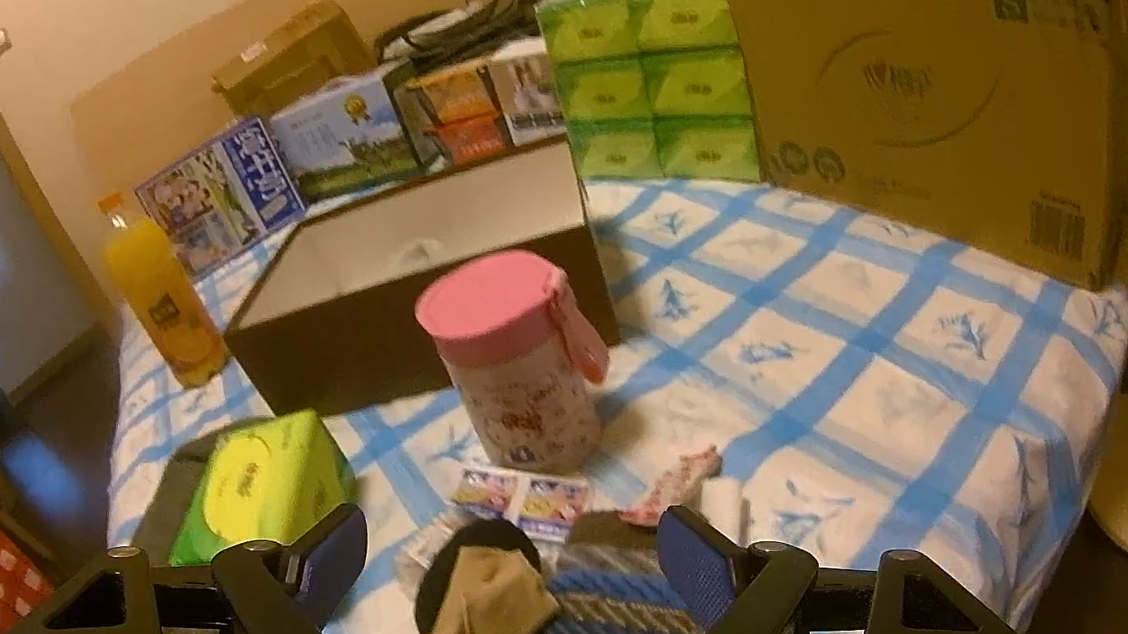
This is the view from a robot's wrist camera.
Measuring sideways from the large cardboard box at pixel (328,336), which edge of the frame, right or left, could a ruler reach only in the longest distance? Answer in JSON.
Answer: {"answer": "right"}
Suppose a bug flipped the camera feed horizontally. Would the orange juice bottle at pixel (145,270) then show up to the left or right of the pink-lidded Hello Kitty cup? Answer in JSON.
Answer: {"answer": "right"}
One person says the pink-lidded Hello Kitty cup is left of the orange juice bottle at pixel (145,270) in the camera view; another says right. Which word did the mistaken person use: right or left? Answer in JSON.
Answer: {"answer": "left"}
